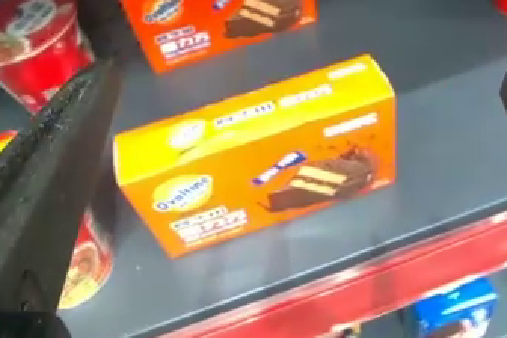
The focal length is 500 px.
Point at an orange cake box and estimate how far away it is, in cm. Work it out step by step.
Location: (230, 168)
Edges: (130, 200), (394, 115)
Size in the image = sqrt((394 - 130)**2 + (200 - 115)**2) = 277 px
True size ~ 17.1 cm
Depth = focal length * true size / size in the image = 500 * 17.1 / 277 = 30.9 cm
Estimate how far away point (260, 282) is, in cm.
33.8
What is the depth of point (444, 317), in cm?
58.4
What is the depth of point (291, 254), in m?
0.348
